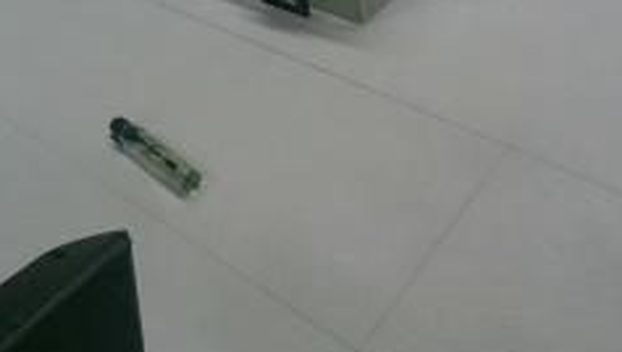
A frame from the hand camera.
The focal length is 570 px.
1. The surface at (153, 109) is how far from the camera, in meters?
0.258 m.
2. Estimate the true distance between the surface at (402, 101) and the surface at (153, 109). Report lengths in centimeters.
My estimate is 10.9 cm.
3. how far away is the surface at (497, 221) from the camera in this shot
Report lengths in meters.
About 0.186 m from the camera.
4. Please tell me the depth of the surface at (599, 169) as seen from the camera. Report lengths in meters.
The depth is 0.189 m.
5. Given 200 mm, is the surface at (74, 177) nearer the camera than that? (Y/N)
N
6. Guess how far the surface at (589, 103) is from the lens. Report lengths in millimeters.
207 mm.
